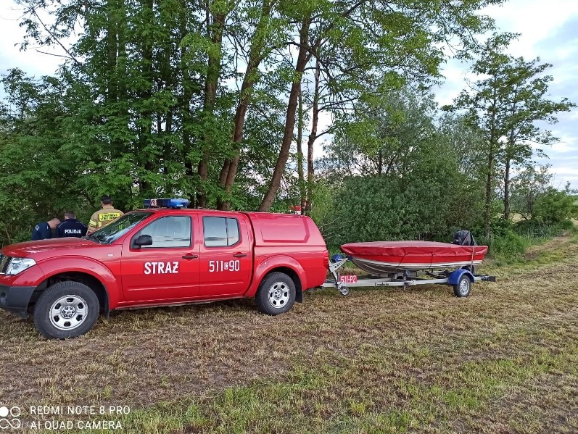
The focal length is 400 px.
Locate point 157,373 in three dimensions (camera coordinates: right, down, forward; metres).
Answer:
(-1.40, 1.66, 4.27)

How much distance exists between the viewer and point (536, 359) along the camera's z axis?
194 inches

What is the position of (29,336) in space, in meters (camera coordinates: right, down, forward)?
(-3.42, 1.58, 5.30)

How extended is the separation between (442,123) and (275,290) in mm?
18484

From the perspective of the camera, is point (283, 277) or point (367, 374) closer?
point (367, 374)

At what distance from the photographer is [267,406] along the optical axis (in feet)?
11.8

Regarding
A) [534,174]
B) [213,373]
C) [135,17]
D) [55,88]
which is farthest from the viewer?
[534,174]

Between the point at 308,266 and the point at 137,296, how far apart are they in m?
2.97

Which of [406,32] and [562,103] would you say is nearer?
[406,32]

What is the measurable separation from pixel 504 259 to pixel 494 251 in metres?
1.04

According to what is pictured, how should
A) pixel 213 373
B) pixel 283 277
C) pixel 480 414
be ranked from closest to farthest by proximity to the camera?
pixel 480 414, pixel 213 373, pixel 283 277

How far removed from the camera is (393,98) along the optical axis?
19091 mm

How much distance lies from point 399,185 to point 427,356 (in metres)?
14.7

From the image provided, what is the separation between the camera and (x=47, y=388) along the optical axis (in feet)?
12.6

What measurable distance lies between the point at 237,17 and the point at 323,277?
640 cm

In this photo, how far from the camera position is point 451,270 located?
31.0ft

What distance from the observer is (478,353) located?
518cm

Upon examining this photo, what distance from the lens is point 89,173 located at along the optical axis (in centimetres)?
840

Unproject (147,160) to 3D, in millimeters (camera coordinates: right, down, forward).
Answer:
(-3043, -1216, 8667)

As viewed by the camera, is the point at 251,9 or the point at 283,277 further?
the point at 251,9

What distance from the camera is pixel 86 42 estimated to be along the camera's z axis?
9279mm

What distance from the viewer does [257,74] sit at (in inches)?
375

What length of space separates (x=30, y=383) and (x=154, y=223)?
2.70 m
